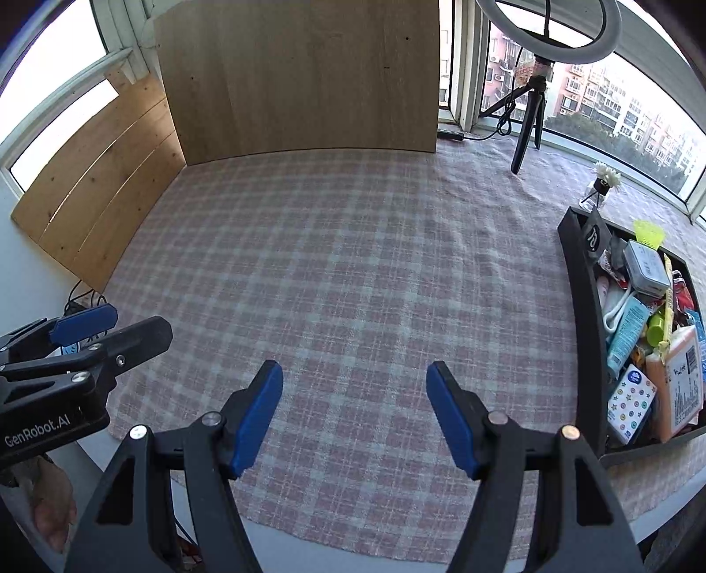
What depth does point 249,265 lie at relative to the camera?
31.6 centimetres

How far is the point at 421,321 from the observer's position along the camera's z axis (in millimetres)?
259

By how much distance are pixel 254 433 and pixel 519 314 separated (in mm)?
271

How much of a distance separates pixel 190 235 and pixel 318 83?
0.312 meters

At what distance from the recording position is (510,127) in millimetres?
339

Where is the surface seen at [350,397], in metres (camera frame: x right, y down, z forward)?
(-0.003, 0.093, 0.231)

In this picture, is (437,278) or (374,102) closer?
(437,278)

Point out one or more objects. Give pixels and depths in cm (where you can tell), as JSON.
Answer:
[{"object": "small flower vase", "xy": [602, 187]}, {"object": "black tray", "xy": [578, 282], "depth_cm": 23.6}, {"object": "pink plaid cloth", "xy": [353, 273], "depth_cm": 29.4}, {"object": "tripod", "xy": [534, 88]}, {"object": "teal tube", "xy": [626, 332]}, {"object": "white box", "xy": [646, 269]}]

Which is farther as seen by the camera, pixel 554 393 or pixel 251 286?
pixel 251 286

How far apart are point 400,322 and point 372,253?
8.9 cm

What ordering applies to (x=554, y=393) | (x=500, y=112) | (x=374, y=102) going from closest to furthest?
1. (x=554, y=393)
2. (x=374, y=102)
3. (x=500, y=112)

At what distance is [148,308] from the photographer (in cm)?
30.2

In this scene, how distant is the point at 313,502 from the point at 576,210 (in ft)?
1.468

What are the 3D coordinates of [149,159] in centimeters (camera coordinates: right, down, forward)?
(-42.6, -28.0, 39.4)

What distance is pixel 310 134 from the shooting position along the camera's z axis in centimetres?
40.7

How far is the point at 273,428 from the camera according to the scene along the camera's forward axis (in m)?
0.222

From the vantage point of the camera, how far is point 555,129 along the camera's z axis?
389 mm

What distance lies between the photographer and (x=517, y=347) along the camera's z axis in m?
0.233
